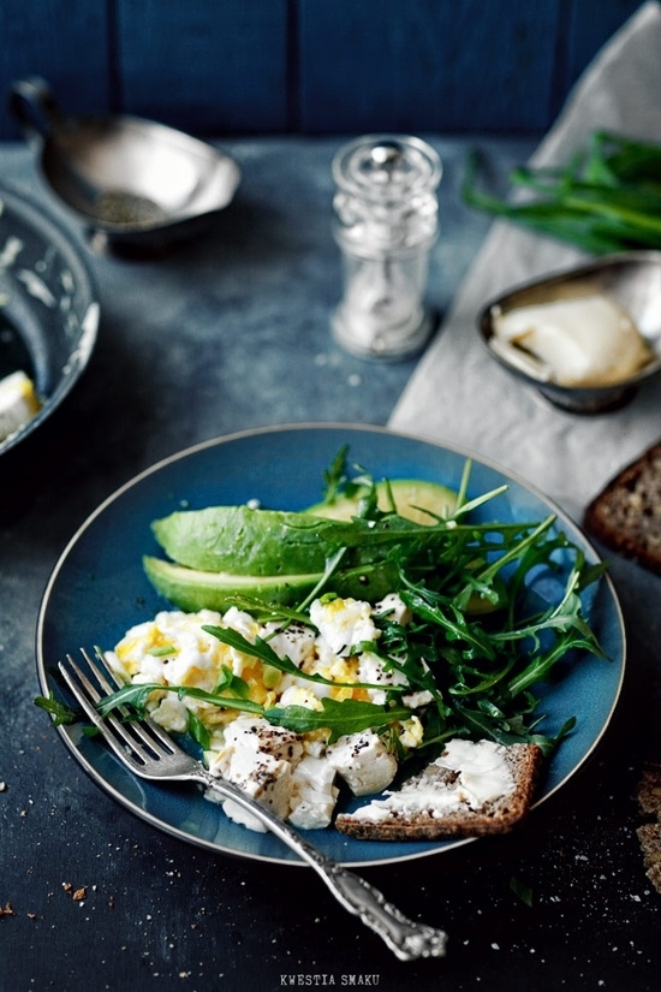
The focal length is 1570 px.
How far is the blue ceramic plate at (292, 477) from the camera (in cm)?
71.2
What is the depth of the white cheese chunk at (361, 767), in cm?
63.2
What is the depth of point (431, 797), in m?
0.610
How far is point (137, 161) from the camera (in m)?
0.929
